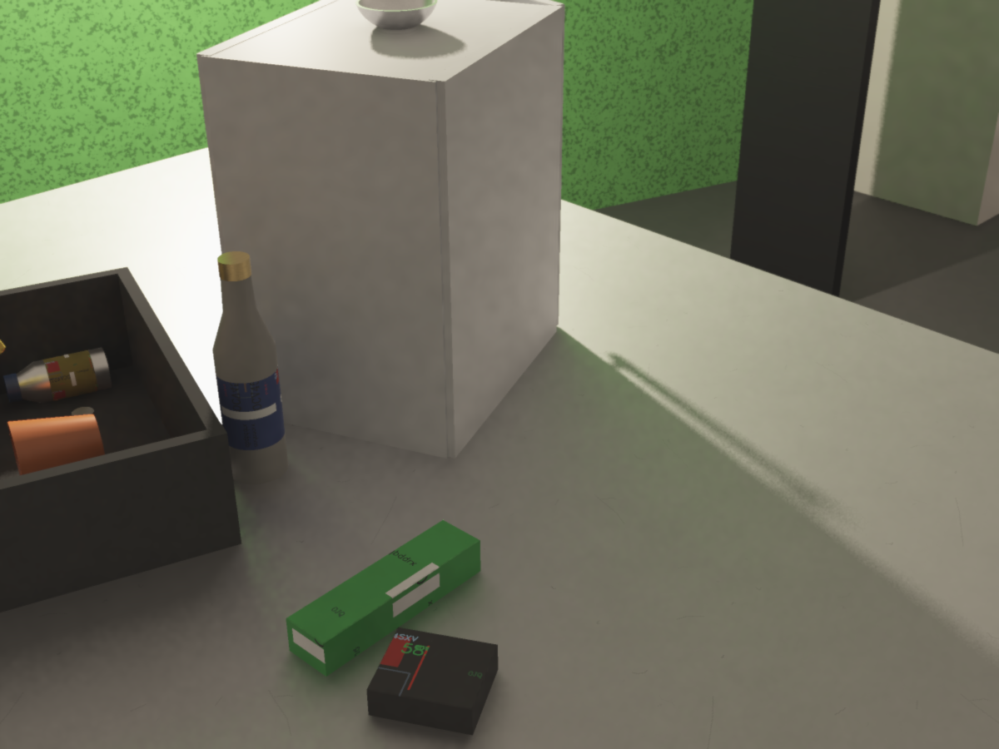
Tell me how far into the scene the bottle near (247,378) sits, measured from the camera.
1.18 meters
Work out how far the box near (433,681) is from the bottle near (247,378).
0.37 meters
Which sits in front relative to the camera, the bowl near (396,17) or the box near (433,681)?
the box
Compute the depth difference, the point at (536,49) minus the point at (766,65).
-2.03 meters
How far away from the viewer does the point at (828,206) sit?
3.32 meters
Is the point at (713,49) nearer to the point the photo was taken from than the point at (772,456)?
no
